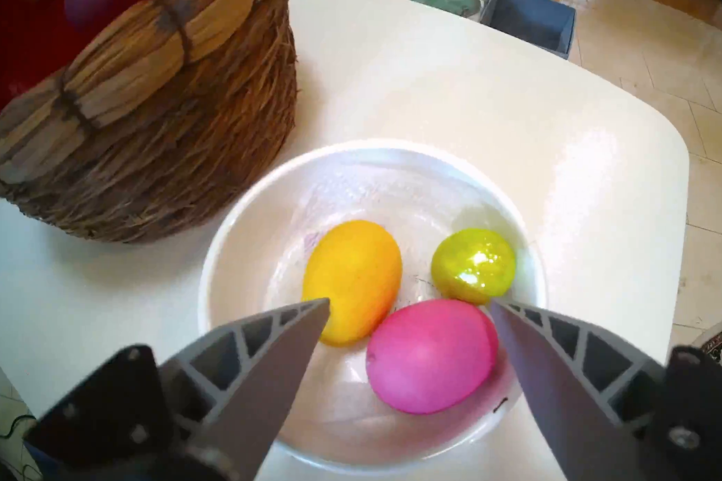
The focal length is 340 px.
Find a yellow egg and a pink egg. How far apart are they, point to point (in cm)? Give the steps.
Yellow egg: at (354, 268), depth ≈ 13.4 cm
Pink egg: at (431, 354), depth ≈ 11.7 cm
Offset across the image ≈ 4.1 cm
Depth offset = 13.4 - 11.7 = 1.7 cm
Distance = √(offset across the image² + depth offset²) = √(4.1² + 1.7²) = 4.4 cm
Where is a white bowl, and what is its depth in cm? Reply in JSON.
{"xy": [418, 192], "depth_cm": 17.7}
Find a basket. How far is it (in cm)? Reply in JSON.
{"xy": [169, 116], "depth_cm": 12.4}
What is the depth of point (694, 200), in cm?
121.5
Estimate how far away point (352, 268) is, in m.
0.13
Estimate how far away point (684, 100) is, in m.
1.54
